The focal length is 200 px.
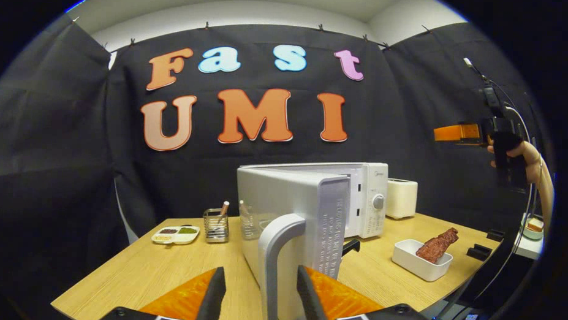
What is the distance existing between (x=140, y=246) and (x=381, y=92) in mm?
1482

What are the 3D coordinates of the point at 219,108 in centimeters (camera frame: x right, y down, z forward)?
(-30.0, -29.3, 88.7)

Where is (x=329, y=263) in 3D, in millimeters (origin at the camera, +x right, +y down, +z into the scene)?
(42, 96, 141)

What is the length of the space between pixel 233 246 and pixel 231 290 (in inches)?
8.67

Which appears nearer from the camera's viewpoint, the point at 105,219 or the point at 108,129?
the point at 105,219

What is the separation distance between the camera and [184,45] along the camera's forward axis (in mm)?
907

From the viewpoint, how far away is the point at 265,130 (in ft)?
3.02

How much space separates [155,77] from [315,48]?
3.143 ft

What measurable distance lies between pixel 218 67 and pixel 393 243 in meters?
1.15

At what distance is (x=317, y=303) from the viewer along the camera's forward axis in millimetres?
81

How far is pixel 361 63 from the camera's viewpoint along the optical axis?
1.10m

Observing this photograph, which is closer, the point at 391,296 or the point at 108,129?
the point at 391,296

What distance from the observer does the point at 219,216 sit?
20.28 inches

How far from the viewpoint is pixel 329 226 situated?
0.14m

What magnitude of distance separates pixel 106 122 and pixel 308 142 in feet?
3.82

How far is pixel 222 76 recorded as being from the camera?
2.995ft

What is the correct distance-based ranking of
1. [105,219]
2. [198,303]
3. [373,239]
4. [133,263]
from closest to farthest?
[198,303]
[133,263]
[373,239]
[105,219]

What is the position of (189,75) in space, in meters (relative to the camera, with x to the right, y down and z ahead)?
(-0.486, -0.546, 0.888)

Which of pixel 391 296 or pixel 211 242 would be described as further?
pixel 211 242

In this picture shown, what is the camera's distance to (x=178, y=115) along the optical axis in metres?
0.86

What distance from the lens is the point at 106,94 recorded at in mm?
783

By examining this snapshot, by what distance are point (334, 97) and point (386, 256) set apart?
2.998ft

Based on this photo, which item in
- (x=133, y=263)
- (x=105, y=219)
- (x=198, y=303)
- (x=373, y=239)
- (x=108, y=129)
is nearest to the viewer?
(x=198, y=303)
